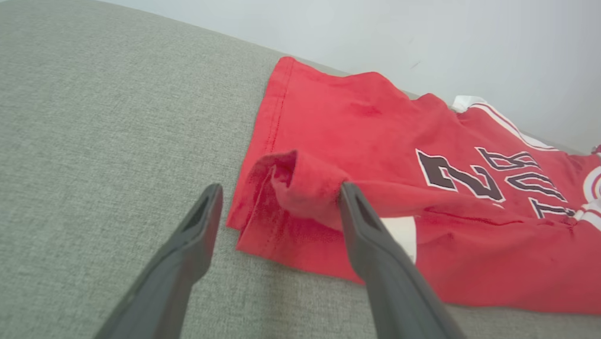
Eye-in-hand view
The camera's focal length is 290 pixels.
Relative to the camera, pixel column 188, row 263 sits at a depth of 0.077 metres.
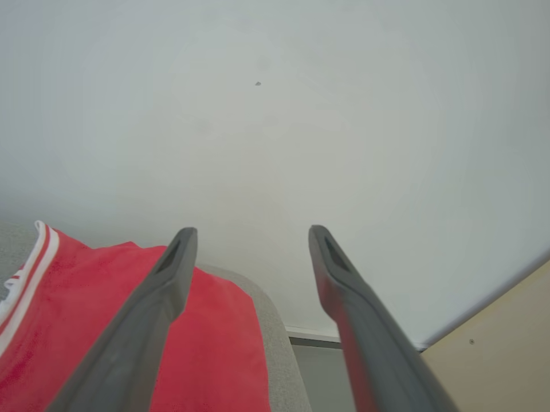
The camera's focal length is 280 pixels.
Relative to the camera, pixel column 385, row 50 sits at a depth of 0.367 metres.
